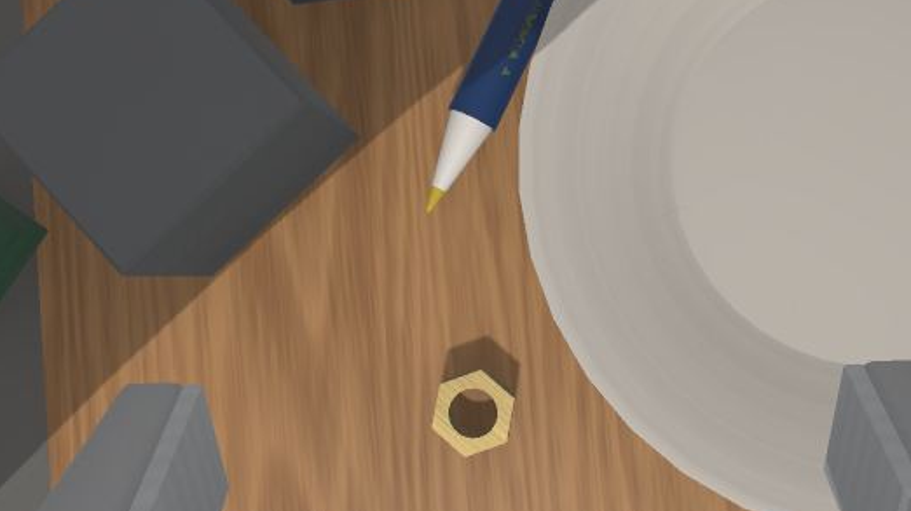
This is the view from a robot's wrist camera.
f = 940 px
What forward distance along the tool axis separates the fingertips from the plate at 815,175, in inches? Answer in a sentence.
In the gripper's forward direction, the gap from the tips to the plate at 815,175 measures 5.3 in.
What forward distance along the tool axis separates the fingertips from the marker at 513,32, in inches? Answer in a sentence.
In the gripper's forward direction, the gap from the tips to the marker at 513,32 measures 6.0 in.
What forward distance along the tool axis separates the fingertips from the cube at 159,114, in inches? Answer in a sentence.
In the gripper's forward direction, the gap from the tips to the cube at 159,114 measures 4.2 in.
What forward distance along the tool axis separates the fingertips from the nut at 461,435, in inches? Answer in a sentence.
In the gripper's forward direction, the gap from the tips to the nut at 461,435 measures 3.9 in.
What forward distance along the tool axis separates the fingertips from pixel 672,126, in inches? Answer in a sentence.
In the gripper's forward direction, the gap from the tips to pixel 672,126 measures 5.7 in.
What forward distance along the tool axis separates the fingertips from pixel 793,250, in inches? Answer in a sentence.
In the gripper's forward direction, the gap from the tips to pixel 793,250 measures 4.9 in.
